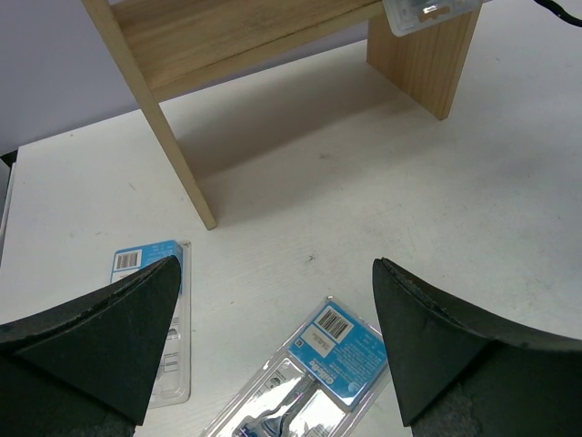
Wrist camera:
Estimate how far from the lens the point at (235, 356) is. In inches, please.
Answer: approximately 15.1 in
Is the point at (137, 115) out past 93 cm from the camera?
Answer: no
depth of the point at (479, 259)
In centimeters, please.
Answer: approximately 41.1 cm
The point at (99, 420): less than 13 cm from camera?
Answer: yes
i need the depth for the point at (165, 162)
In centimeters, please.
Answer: approximately 56.5 cm
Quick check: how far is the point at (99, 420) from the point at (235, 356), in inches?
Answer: approximately 12.2 in
